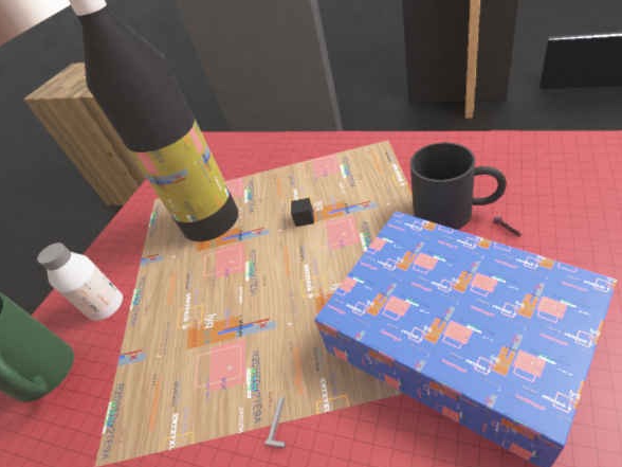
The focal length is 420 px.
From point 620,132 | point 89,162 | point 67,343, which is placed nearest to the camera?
point 67,343

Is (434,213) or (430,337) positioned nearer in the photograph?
(430,337)

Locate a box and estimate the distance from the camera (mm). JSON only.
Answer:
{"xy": [472, 330], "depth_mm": 350}

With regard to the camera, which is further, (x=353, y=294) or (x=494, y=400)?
(x=353, y=294)

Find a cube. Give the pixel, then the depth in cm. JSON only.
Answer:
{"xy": [302, 212], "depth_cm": 56.6}

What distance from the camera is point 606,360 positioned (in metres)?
0.37

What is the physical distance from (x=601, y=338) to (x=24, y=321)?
58.2 cm

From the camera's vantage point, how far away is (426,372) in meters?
0.34

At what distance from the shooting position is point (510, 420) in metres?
0.30

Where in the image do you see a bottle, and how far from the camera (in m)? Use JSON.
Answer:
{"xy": [152, 120], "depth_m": 0.477}

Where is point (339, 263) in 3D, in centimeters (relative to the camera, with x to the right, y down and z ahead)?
(3.7, 3.8, 52.3)

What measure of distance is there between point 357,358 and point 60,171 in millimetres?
2521

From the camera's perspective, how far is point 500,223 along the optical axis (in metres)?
0.50

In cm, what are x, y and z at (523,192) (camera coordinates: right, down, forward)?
(27.8, -5.3, 53.3)

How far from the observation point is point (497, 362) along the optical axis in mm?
326

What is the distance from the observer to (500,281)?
1.235 feet

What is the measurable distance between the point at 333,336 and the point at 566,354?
0.20 m

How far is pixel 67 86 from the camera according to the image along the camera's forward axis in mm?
1698

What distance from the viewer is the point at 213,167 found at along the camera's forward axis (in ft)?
1.85

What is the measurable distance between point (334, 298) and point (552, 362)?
193 mm

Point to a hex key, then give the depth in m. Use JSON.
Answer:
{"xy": [274, 427], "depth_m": 0.395}
